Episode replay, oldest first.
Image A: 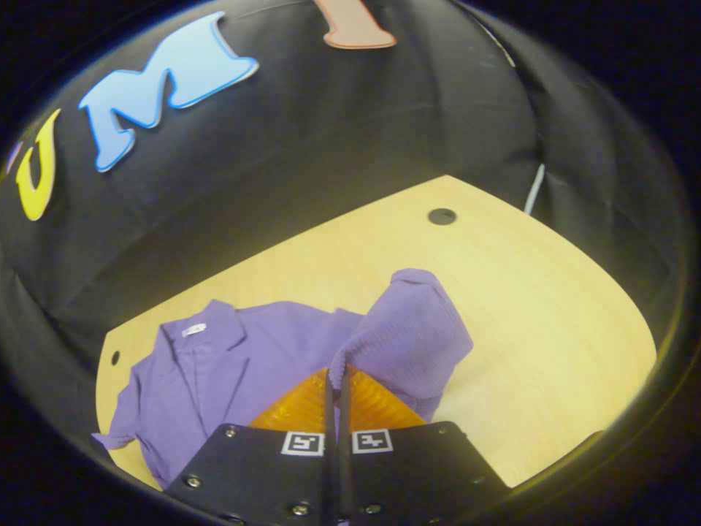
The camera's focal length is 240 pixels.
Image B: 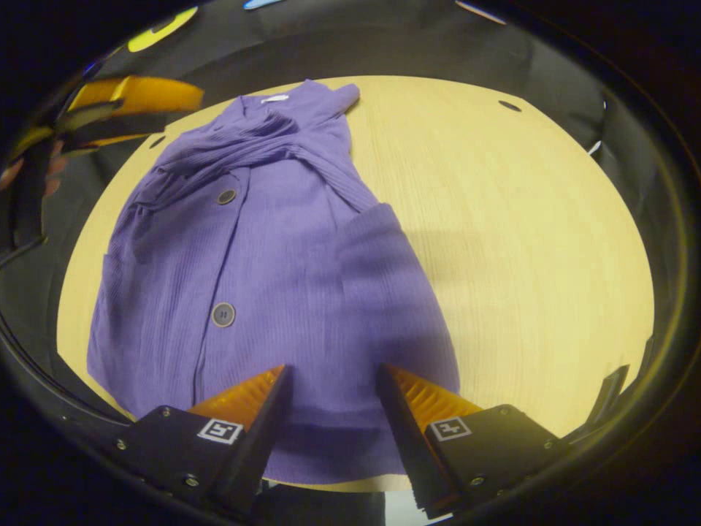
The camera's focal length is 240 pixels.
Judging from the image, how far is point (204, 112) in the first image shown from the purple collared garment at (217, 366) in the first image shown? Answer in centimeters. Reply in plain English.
42.7 cm or so.
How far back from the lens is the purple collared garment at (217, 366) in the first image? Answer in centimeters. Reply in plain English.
It's roughly 24.9 cm from the lens.
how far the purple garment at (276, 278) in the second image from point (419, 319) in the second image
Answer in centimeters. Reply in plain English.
Straight line: 10.1 cm.
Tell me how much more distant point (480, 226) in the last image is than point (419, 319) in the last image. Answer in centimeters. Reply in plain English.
It's 4.8 cm deeper.
